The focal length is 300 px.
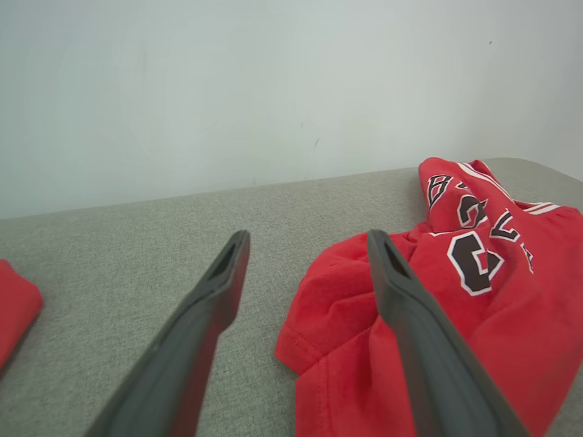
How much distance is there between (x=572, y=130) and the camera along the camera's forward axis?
0.799m

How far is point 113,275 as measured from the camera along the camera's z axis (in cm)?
21.5

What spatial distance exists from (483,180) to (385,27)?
13.00 inches

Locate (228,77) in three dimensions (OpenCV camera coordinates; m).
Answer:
(-0.093, -0.207, 0.437)

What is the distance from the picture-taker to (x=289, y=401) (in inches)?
5.83

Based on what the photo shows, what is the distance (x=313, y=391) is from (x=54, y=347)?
15.0cm

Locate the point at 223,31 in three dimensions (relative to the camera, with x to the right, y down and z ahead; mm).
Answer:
(-93, -258, 407)

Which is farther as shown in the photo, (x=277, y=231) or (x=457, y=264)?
(x=277, y=231)

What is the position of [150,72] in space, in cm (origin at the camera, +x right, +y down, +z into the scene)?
(-18.9, -19.6, 39.8)

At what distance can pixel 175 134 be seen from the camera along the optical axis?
1.465 ft

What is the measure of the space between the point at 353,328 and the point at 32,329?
0.193 m

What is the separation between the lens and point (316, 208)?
324 mm

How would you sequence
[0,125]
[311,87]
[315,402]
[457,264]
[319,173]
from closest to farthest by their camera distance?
[315,402] → [457,264] → [0,125] → [311,87] → [319,173]

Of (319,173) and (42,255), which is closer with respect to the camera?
(42,255)

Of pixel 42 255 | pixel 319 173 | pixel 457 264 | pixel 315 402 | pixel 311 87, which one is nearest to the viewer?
pixel 315 402

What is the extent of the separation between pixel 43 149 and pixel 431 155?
0.704 metres

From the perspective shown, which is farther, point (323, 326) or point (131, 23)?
point (131, 23)

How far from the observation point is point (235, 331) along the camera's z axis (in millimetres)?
180

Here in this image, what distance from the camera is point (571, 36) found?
63.0 centimetres

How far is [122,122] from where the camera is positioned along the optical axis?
1.358ft

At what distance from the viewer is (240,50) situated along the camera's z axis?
425 mm

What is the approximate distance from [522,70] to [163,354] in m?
0.874

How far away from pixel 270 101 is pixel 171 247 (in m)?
0.320
